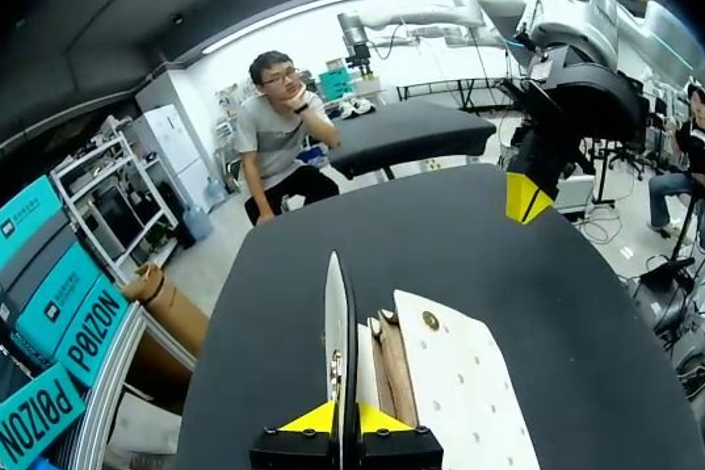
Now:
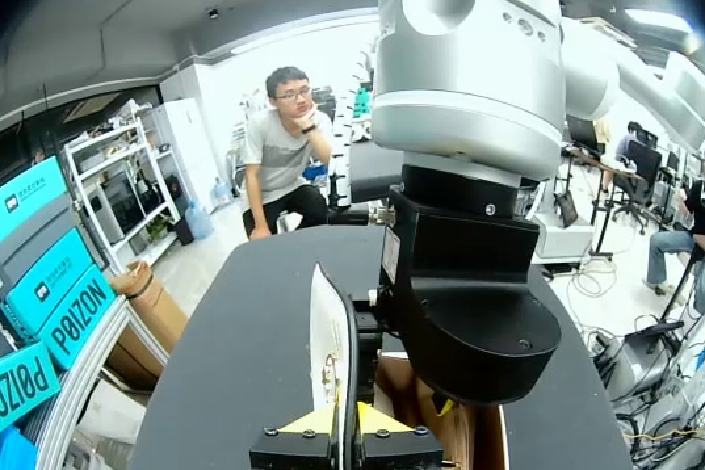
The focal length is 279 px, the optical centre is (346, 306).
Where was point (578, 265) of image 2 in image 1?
[583, 215]
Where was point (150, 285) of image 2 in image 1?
[163, 287]
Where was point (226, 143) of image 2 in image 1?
[212, 143]
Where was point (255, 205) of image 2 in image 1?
[257, 192]
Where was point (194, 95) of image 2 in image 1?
[173, 100]
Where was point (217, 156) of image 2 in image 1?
[205, 156]
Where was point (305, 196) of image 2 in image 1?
[305, 176]
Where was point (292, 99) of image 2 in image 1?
[279, 81]
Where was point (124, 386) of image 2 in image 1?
[148, 397]
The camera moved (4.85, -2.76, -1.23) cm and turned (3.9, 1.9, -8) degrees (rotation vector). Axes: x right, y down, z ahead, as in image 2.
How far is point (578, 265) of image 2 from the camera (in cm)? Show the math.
In image 1: (583, 215)
Lens distortion: too large to triangulate
Estimated depth ~ 148.4 cm
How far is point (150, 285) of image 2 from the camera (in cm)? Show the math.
In image 1: (163, 287)
Lens distortion: too large to triangulate
Estimated depth ~ 84.9 cm
